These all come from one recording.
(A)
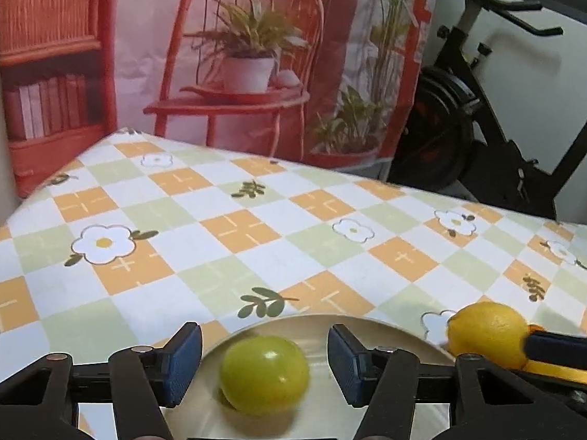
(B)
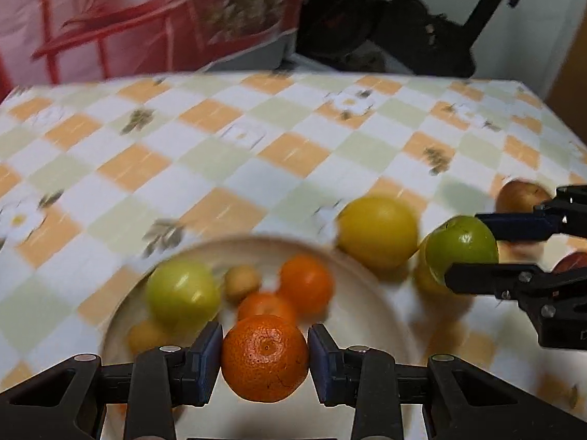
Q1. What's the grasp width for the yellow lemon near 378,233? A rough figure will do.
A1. 60 millimetres.

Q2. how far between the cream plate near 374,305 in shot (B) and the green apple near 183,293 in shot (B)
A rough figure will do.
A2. 130 millimetres.

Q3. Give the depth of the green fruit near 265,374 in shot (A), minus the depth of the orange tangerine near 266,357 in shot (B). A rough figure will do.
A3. 46 millimetres.

